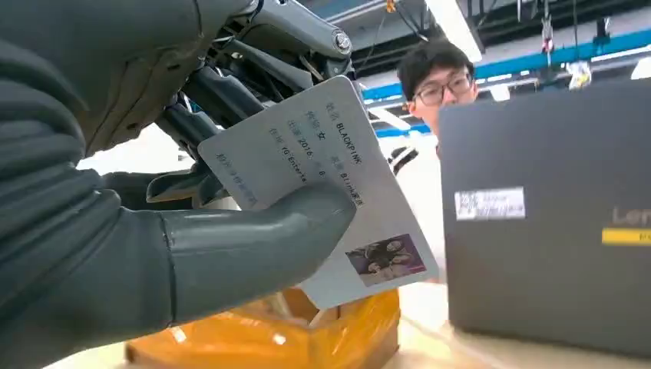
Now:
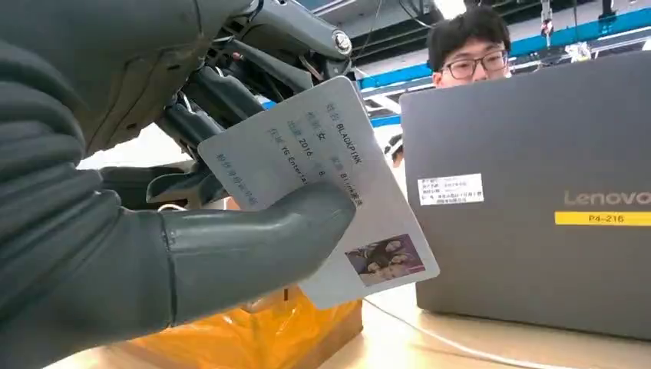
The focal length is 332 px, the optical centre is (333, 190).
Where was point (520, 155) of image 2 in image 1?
[564, 170]
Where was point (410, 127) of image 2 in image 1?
[445, 140]
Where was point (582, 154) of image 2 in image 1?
[632, 169]
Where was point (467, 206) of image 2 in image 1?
[507, 221]
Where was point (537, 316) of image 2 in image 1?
[582, 337]
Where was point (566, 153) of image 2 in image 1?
[615, 168]
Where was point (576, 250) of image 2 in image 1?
[625, 270]
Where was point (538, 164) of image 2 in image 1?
[584, 180]
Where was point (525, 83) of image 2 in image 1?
[571, 96]
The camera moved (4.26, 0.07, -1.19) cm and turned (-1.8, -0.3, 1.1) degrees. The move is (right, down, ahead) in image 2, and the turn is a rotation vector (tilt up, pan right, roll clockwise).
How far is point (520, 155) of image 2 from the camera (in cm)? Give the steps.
Match in image 1: (564, 170)
Lens distortion: small
Corrected for the turn = (564, 170) rotated by (1.8, 0.3, -1.1) degrees = (567, 155)
Shift in x = 567 - 520 = 47 px
Pixels from centre = 567 - 333 = 234 px
Depth = (focal length * move right - pixels from centre * move ahead) / shift = (332 * 4.26 - 234 * (-1.19)) / 47 = (1414.32 - (-278.46)) / 47 = 1692.78 / 47 = 36.0 cm
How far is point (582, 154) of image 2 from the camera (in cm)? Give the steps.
Match in image 1: (632, 169)
Lens distortion: small
Corrected for the turn = (632, 169) rotated by (1.8, 0.3, -1.1) degrees = (635, 153)
Shift in x = 635 - 582 = 53 px
Pixels from centre = 635 - 333 = 302 px
Depth = (focal length * move right - pixels from centre * move ahead) / shift = (332 * 4.26 - 302 * (-1.19)) / 53 = (1414.32 - (-359.38)) / 53 = 1773.7 / 53 = 33.5 cm
